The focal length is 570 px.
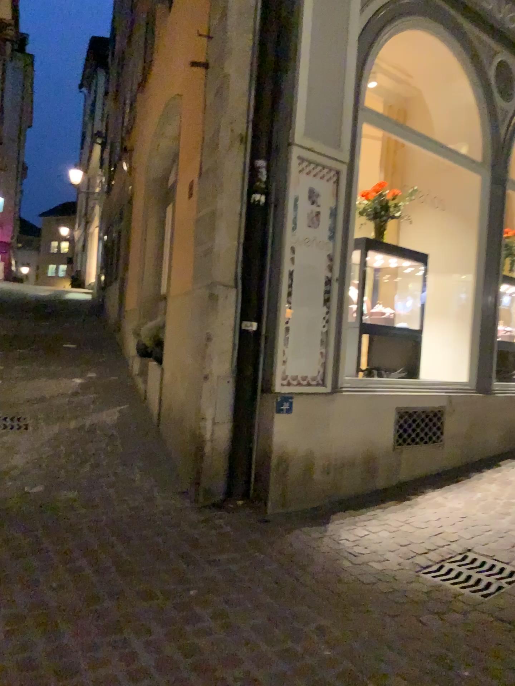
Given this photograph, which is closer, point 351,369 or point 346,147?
point 346,147

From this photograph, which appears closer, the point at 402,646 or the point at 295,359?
the point at 402,646

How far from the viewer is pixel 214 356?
3713mm

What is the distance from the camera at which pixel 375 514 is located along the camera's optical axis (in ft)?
12.3

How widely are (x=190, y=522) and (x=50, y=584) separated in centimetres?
98

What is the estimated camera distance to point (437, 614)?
97.5 inches

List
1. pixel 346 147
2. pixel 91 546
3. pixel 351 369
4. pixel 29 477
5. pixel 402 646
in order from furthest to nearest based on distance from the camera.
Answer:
pixel 351 369 → pixel 346 147 → pixel 29 477 → pixel 91 546 → pixel 402 646

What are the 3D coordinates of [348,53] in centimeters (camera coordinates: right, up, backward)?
(64, 196, -397)

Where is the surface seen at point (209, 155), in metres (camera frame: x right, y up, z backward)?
(-0.33, 1.26, -4.01)

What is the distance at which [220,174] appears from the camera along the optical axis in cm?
387

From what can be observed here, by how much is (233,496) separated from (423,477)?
1.87 meters

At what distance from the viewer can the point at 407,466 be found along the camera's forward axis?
4.66m

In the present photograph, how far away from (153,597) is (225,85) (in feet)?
10.3

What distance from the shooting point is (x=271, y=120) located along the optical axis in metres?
3.81

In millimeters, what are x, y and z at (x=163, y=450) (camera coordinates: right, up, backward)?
(-742, -918, -4566)

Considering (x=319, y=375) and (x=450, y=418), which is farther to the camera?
(x=450, y=418)

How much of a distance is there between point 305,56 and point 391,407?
8.64 feet

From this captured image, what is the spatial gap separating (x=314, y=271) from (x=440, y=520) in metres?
1.84

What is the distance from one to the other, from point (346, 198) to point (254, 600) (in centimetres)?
268

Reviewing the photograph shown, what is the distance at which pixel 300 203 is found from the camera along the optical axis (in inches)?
151

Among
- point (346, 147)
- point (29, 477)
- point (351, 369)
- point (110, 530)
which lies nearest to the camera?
point (110, 530)

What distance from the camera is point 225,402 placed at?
373 centimetres

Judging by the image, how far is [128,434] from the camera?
4.84 metres
